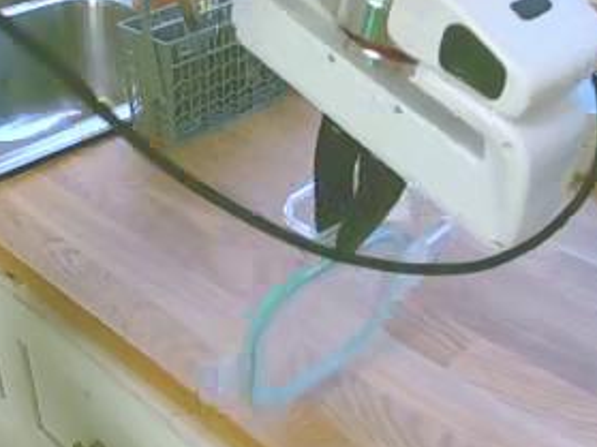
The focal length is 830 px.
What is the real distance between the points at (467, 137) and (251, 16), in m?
0.14
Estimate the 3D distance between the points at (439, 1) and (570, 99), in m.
0.07
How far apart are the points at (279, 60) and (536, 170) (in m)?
0.16
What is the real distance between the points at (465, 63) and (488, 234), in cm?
8.7
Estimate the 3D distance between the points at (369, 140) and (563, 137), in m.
0.10
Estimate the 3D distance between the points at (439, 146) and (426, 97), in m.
0.02
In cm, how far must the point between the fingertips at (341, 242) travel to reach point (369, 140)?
10.2
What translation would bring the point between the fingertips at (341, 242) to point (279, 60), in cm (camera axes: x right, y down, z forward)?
-3.6, -10.2, -5.1
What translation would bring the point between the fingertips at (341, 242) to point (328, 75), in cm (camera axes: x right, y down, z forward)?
-1.1, -9.2, -7.7
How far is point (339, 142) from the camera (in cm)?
44.0
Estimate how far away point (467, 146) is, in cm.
36.2
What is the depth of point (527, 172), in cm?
33.4
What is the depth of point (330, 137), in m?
0.44
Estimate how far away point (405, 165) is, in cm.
39.5
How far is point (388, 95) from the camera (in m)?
0.39
